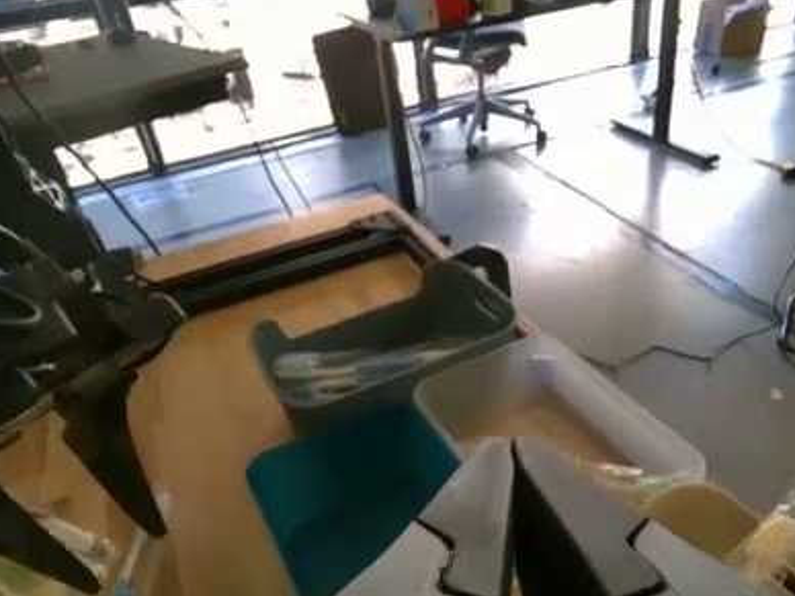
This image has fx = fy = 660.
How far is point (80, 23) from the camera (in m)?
3.09
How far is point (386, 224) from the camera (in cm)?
84.0
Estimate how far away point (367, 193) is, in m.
3.12
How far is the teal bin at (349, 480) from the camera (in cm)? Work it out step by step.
Physical size ≈ 14.6 cm
Edges: (272, 537), (455, 454)
Apparent size = √((455 − 272)² + (537 − 454)²) = 201 px
Depth = focal length × physical size ÷ apparent size = 660 × 14.6 ÷ 201 = 47.9 cm
